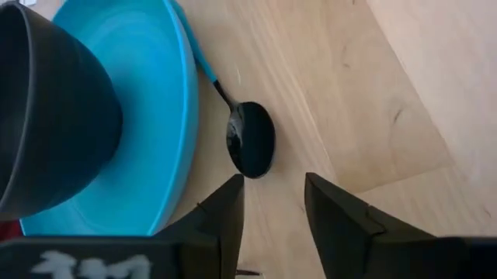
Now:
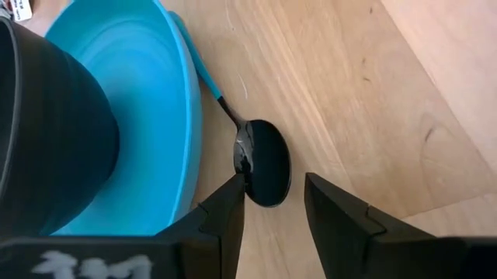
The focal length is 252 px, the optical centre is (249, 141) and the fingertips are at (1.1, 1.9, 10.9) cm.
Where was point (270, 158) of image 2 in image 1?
[257, 135]
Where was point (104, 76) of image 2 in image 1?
[109, 60]
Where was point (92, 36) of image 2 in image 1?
[97, 21]
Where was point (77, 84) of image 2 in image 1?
[84, 68]
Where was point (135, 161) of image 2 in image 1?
[136, 141]
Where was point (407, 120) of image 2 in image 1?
[378, 102]
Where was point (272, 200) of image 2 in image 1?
[258, 170]
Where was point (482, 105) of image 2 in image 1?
[442, 88]
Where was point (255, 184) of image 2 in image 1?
[244, 159]
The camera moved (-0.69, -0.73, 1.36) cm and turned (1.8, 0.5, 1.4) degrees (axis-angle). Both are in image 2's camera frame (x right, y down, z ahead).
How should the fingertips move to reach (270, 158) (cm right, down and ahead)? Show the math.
Match in image 1: (257, 135)
Lens distortion: small
With the camera's turn undone = (257, 135) rotated by (-1.8, -0.5, -1.4) degrees = (255, 143)
Disparity in x = 255 - 270 = -15 px
Pixels from centre = 255 - 249 = 6 px
Depth = (focal length × move right - pixels from centre × move ahead) / disparity = (252 × (-0.69) - 6 × 1.36) / (-15) = (-173.88 - 8.16) / (-15) = -182.04 / (-15) = 12.1 cm
Right of the camera = (x - centre x) × depth / focal length = (270 - 249) × 12.1 / 252 = 1.0 cm
Down from the camera = (y - centre y) × depth / focal length = (158 - 141) × 12.1 / 252 = 0.8 cm
From the fingertips = (right, down, depth) - fingertips = (1.0, 0.8, 12.1) - (1.1, 1.9, 10.9) = (-0.1, -1.1, 1.2) cm
Is that point where the fingertips would close? maybe
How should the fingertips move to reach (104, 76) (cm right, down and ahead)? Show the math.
Match in image 1: (109, 60)
Lens distortion: small
With the camera's turn undone = (109, 60) rotated by (-1.8, -0.5, -1.4) degrees = (106, 72)
Disparity in y = 72 - 76 = -4 px, too small to triangulate
Depth ≈ 22.4 cm
Right of the camera = (x - centre x) × depth / focal length = (104 - 249) × 22.4 / 252 = -12.9 cm
Down from the camera = (y - centre y) × depth / focal length = (76 - 141) × 22.4 / 252 = -5.8 cm
From the fingertips = (right, down, depth) - fingertips = (-12.9, -5.8, 22.4) - (1.1, 1.9, 10.9) = (-14.0, -7.7, 11.5) cm
Is that point where the fingertips would close? no
